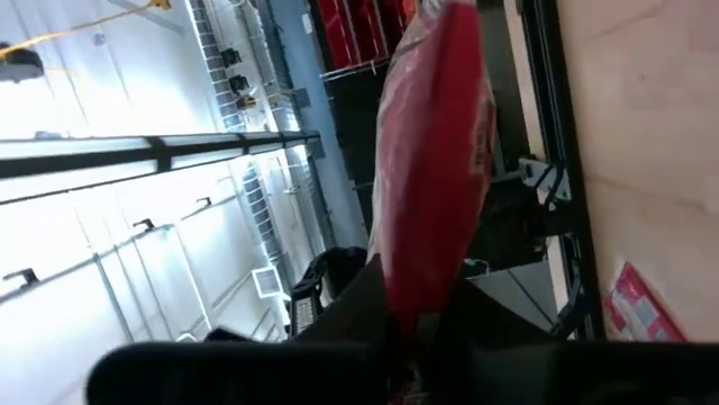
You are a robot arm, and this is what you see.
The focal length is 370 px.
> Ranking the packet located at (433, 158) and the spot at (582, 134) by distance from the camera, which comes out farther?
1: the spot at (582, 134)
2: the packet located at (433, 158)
1
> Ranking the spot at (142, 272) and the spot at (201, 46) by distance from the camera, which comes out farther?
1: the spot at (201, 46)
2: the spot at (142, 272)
1
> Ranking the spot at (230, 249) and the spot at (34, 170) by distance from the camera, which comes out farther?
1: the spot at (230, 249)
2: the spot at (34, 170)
1
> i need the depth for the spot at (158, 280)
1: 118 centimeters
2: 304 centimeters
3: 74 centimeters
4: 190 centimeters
2
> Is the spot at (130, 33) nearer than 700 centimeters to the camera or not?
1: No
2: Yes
2
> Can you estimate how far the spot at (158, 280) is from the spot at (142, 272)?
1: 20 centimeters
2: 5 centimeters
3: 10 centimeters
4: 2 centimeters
1
